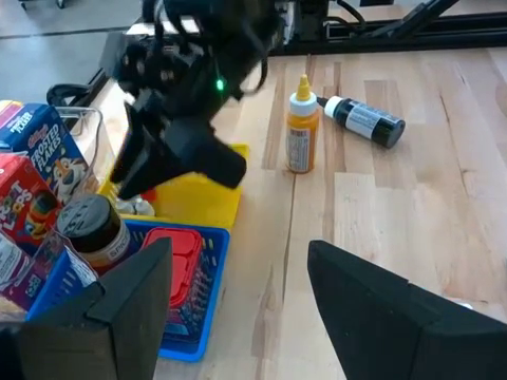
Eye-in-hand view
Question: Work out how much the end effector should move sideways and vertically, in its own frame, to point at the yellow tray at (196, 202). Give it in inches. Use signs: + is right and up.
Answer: (-1.0, -3.6)

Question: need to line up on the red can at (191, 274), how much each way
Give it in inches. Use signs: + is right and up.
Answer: (-1.0, -3.5)

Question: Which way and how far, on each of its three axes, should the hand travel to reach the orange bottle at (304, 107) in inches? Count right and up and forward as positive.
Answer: (3.3, 0.8, 10.0)

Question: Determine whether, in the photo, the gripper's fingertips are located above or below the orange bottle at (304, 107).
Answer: below

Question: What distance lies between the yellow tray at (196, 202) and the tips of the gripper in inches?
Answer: 11.6

